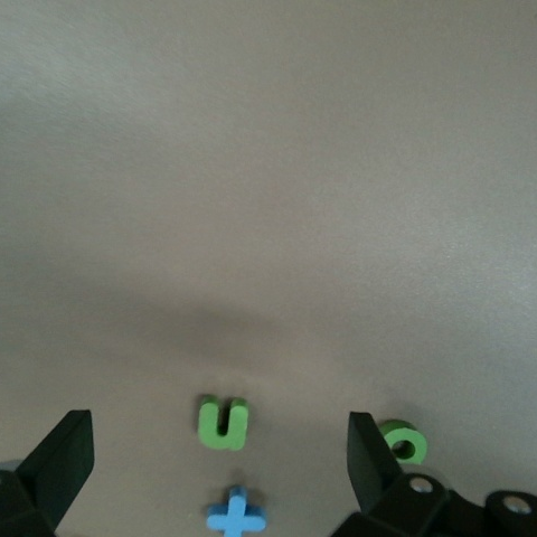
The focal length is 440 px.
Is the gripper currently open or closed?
It is open.

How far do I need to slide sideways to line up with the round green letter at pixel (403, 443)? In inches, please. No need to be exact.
right by 4

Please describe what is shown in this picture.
The picture shows two black gripper fingers above a plain greyish surface on which lie a green U-shaped piece, a green ring-shaped piece and a blue plus-shaped piece.

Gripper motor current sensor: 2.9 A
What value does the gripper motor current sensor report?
The gripper motor current sensor reports 2.9 A.

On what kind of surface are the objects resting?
The objects are resting on a plain, smooth, greyish-beige surface.

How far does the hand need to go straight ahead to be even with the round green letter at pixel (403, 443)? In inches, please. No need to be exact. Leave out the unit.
2

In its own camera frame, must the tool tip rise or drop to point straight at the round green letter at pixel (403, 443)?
down

